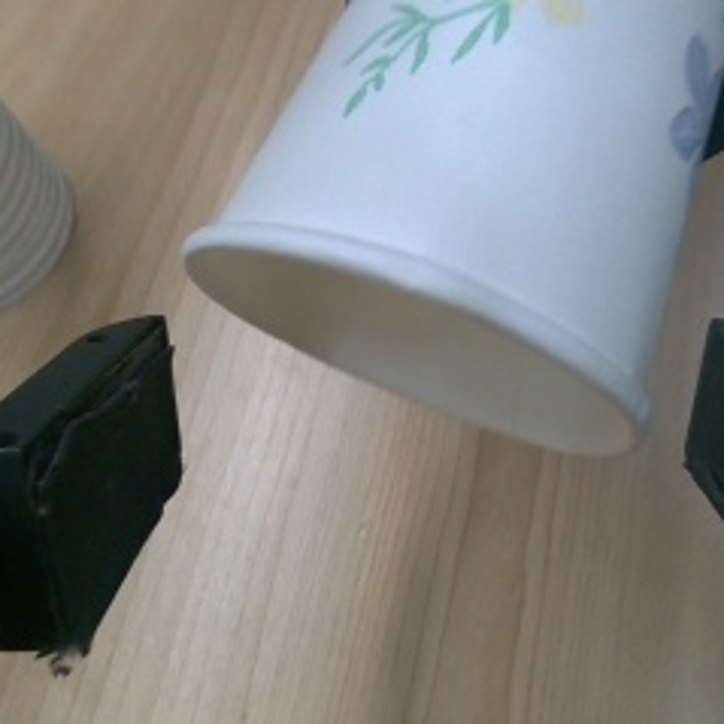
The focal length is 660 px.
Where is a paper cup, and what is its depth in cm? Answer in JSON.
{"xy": [440, 240], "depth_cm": 7.9}
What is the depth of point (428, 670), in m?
0.167
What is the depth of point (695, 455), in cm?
10.0
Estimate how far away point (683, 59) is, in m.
0.093
